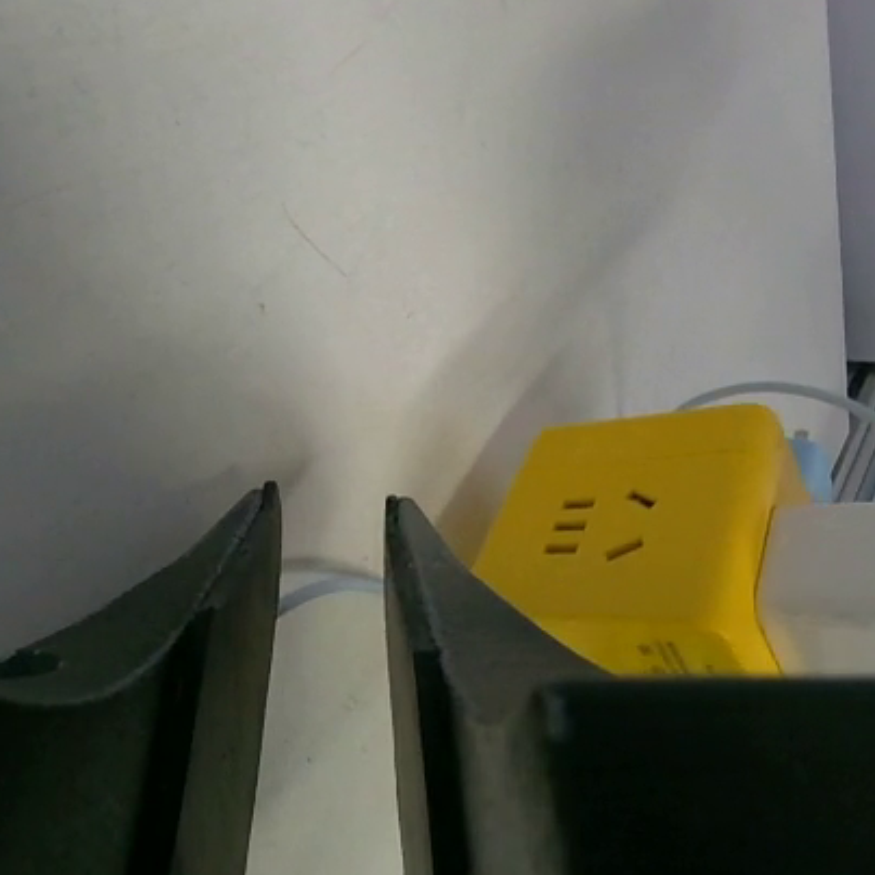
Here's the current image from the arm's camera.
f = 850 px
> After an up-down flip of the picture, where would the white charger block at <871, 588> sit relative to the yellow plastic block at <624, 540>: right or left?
right
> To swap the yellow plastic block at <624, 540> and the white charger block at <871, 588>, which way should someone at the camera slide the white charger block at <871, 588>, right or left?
left
